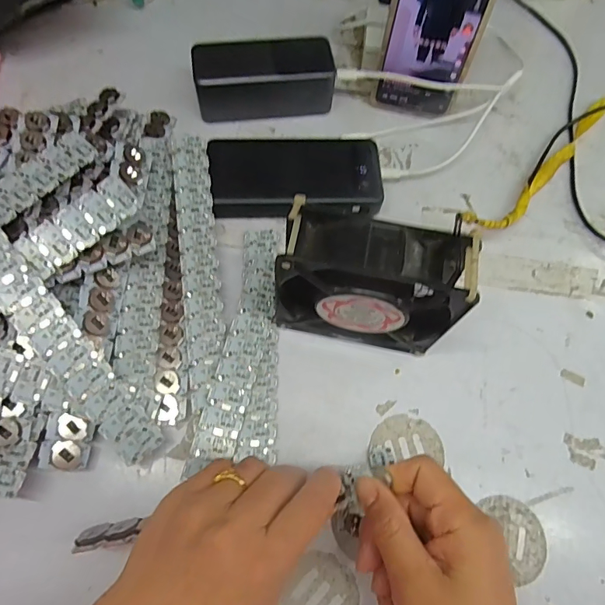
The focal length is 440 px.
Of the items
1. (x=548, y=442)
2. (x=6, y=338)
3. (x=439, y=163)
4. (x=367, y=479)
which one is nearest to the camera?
(x=367, y=479)

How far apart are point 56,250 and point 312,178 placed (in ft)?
0.696

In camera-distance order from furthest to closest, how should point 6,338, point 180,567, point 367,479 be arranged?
point 6,338 > point 367,479 > point 180,567

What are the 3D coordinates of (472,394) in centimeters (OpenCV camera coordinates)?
(13.3, 7.2, 34.6)

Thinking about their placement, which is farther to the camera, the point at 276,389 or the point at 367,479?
the point at 276,389

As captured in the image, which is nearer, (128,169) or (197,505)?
(197,505)

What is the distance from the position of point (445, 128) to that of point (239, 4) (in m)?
0.288

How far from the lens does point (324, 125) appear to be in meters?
0.441

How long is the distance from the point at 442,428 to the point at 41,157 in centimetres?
36.3

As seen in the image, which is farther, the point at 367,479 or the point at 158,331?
the point at 158,331

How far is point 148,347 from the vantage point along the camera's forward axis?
0.334 meters

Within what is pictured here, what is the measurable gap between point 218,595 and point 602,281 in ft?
1.281

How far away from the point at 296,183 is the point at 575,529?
13.37 inches

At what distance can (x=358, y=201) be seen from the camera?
1.262ft

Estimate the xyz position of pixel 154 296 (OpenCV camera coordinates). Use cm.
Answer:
(-11.7, -0.5, 34.8)

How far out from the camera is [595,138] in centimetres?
45.9

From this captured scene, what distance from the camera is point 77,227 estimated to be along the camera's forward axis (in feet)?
1.004

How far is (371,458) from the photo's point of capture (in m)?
0.319

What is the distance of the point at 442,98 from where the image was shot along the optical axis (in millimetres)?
436

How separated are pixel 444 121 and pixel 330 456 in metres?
0.346

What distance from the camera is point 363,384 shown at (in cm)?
34.4

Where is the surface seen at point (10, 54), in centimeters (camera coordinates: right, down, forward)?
(-30.1, -25.6, 45.5)

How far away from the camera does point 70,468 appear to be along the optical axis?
295 millimetres
